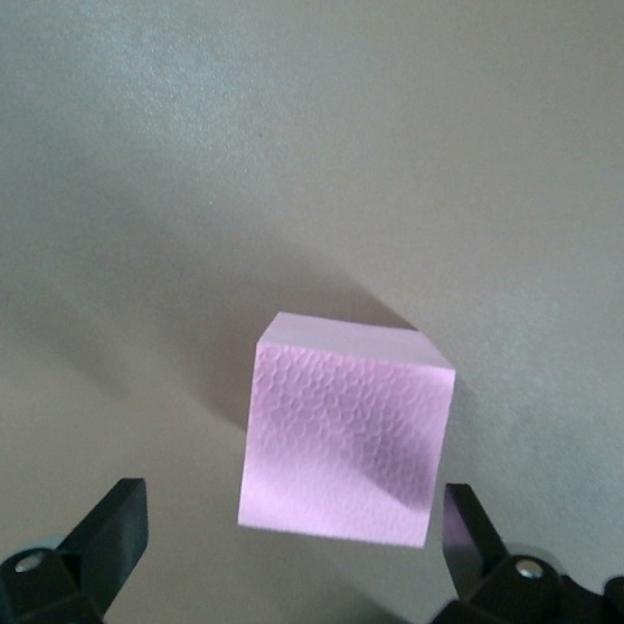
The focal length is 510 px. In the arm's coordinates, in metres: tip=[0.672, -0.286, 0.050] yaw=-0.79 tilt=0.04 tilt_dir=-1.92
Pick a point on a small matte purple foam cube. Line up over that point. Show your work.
Small matte purple foam cube: at (351, 397)
Going straight down, the gripper lands at: (296, 508)
Gap right in the picture ~ 0.018 m
Gap up in the picture ~ 0.038 m
Picture right, in the arm's axes = (cos(yaw), sin(yaw)) = (cos(-0.79), sin(-0.79)) = (0.704, -0.710)
Picture up, in the arm's axes = (-sin(yaw), cos(yaw)) = (0.710, 0.704)
Move = gap right * picture right + gap up * picture up = 0.018 * (0.704, -0.710) + 0.038 * (0.710, 0.704) = (0.040, 0.014) m
Goal = tip + move = (0.672, -0.286) + (0.040, 0.014) = (0.712, -0.272) m
Length of the move = sqrt(0.040**2 + 0.014**2) = 0.042 m
Lined up to begin with (within 0.02 m)? 0.042 >= 0.02, so no
